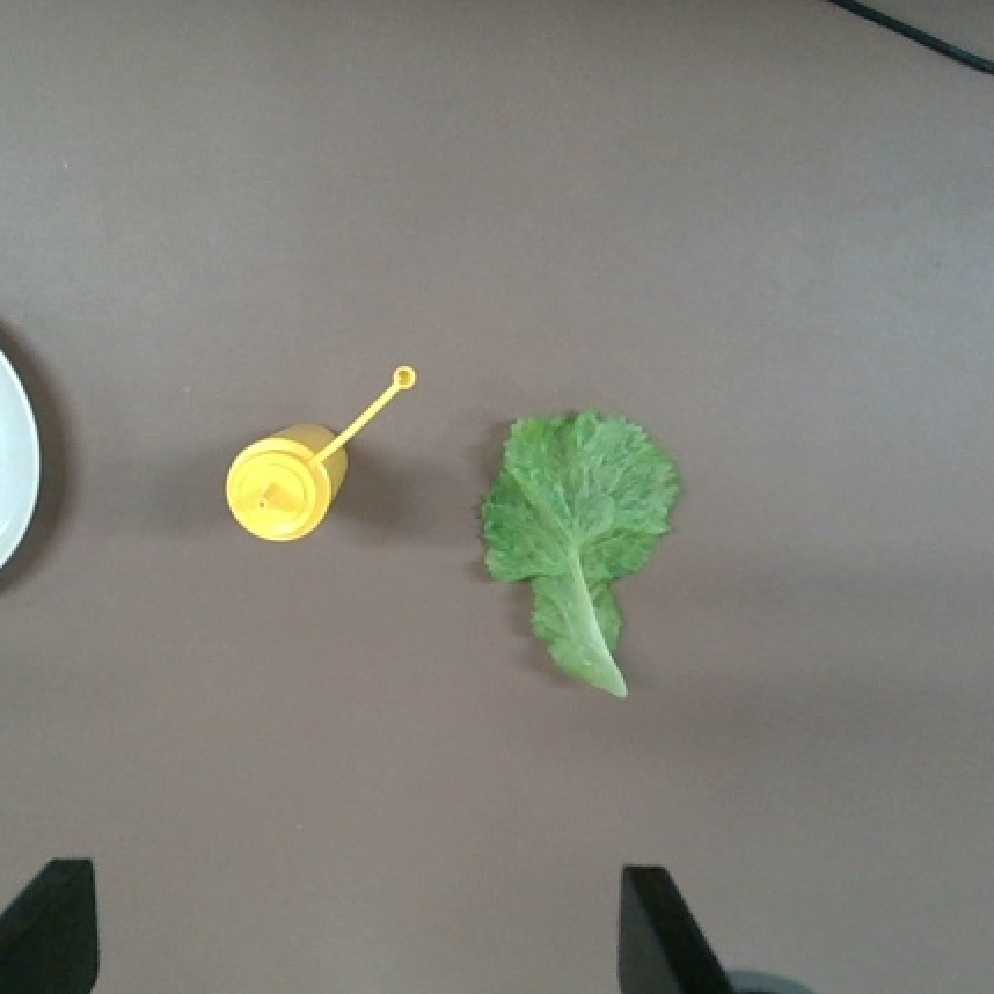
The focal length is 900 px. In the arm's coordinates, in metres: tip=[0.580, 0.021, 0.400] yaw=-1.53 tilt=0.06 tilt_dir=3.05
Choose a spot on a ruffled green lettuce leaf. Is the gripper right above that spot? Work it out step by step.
Ruffled green lettuce leaf: pixel (578, 515)
Going straight down, the gripper lands at: (405, 543)
Offset right in the picture ≈ 0.104 m
Offset up in the picture ≈ 0.019 m
Picture right, in the arm's axes = (cos(yaw), sin(yaw)) = (cos(-1.53), sin(-1.53)) = (0.041, -0.999)
Picture up, in the arm's axes = (-sin(yaw), cos(yaw)) = (0.999, 0.041)
Move = offset right × picture right + offset up × picture up = 0.104 × (0.041, -0.999) + 0.019 × (0.999, 0.041) = (0.023, -0.103) m
Goal = tip + move = (0.580, 0.021) + (0.023, -0.103) = (0.603, -0.082) m
Length of the move = √(0.023² + (-0.103)²) = 0.106 m
Lined up (within 0.02 m)? 0.106 ≥ 0.02, so no
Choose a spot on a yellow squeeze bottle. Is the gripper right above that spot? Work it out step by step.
Yellow squeeze bottle: pixel (286, 485)
Going straight down, the gripper lands at: (405, 543)
Offset right in the picture ≈ -0.049 m
Offset up in the picture ≈ 0.051 m
Picture right, in the arm's axes = (cos(yaw), sin(yaw)) = (cos(-1.53), sin(-1.53)) = (0.041, -0.999)
Picture up, in the arm's axes = (-sin(yaw), cos(yaw)) = (0.999, 0.041)
Move = offset right × picture right + offset up × picture up = -0.049 × (0.041, -0.999) + 0.051 × (0.999, 0.041) = (0.049, 0.051) m
Goal = tip + move = (0.580, 0.021) + (0.049, 0.051) = (0.629, 0.072) m
Length of the move = √(0.049² + 0.051²) = 0.071 m
Lined up (within 0.02 m)? 0.071 ≥ 0.02, so no
